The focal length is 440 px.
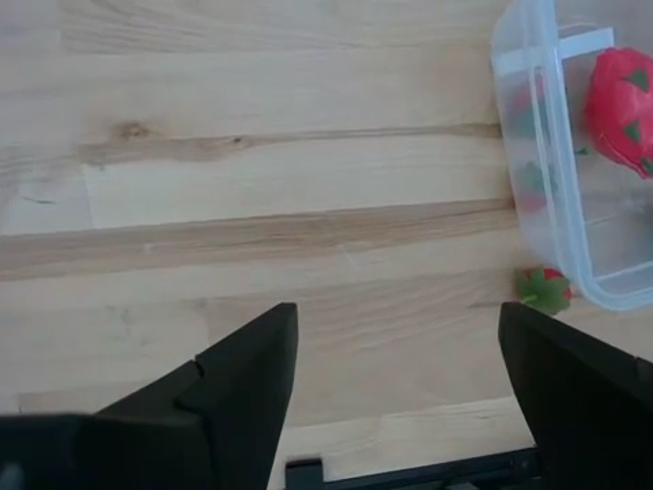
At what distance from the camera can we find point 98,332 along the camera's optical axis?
0.886 ft

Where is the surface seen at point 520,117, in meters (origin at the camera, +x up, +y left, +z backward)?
(0.080, -0.122, -0.267)

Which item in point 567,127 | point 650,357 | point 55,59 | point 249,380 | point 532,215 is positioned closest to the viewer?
point 249,380

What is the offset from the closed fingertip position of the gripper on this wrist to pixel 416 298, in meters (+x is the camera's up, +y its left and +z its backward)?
(-0.015, -0.040, -0.175)

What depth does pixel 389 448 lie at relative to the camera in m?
0.299

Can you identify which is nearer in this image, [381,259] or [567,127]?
[567,127]

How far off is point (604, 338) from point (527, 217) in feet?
0.368

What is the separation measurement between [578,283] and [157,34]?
255mm

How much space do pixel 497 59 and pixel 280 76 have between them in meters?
0.132

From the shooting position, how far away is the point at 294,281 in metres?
0.274

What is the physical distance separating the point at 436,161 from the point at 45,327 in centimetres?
25.1

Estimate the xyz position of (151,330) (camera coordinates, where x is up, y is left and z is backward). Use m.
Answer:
(-0.051, 0.104, -0.272)

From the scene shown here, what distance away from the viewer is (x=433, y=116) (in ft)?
0.869

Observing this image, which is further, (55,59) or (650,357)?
(650,357)

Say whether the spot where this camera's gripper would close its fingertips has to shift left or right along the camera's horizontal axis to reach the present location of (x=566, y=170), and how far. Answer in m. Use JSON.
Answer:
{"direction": "right", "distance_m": 0.089}

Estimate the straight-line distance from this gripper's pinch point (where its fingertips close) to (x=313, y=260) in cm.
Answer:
16.8

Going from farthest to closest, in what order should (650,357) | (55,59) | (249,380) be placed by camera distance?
(650,357) > (55,59) > (249,380)

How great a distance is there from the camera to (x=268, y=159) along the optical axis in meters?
0.262

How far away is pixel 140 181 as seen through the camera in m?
0.258

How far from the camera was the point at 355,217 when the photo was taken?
0.889ft

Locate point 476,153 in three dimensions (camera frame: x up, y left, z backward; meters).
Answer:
(0.058, -0.095, -0.271)

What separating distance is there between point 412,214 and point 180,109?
0.148 metres

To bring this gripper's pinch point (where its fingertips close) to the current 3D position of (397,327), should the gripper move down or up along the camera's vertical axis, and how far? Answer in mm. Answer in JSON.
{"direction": "down", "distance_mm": 34}

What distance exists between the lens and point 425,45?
258 millimetres

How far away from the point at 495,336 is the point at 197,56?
254mm

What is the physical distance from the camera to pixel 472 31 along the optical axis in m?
0.259
